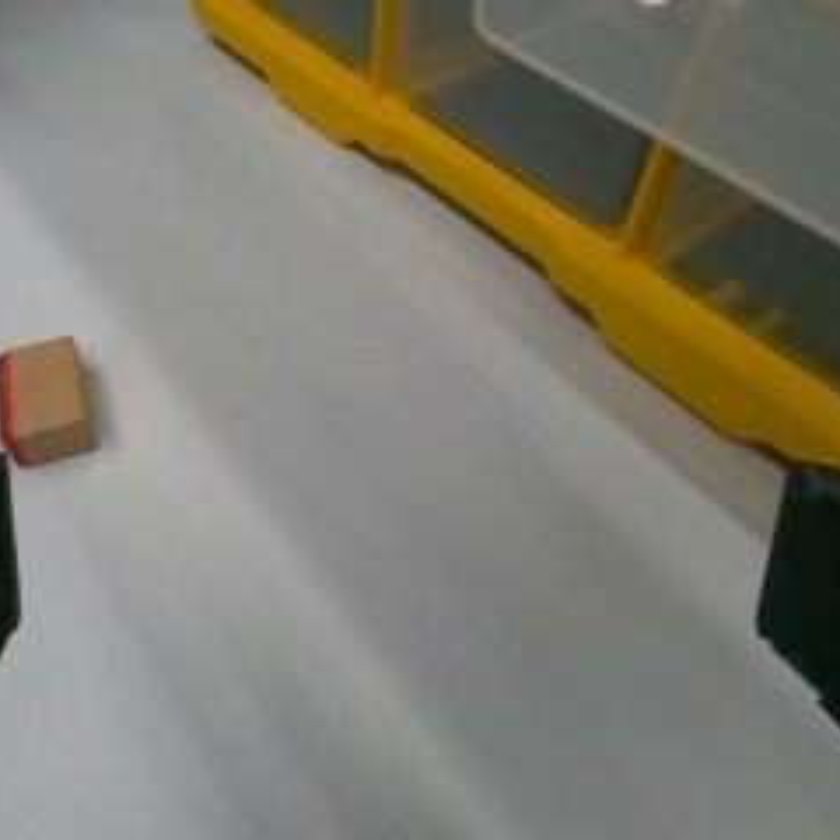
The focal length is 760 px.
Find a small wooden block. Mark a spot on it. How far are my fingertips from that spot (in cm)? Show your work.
Where the fingertips would meet: pixel (370, 464), depth ≈ 11.2 cm
Small wooden block: pixel (47, 421), depth ≈ 21.7 cm
Forward = object depth − fingertip depth = 21.7 − 11.2 = 10.5 cm
Right of the fingertips ≈ -8.4 cm
Down from the fingertips ≈ -0.6 cm
Straight-line distance = √(forward² + right² + down²) = √(10.5² + (-8.4)² + (-0.6)²) = 13.5 cm
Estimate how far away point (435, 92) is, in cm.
27.6
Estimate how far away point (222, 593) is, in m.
0.201
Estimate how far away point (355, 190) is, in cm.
30.2
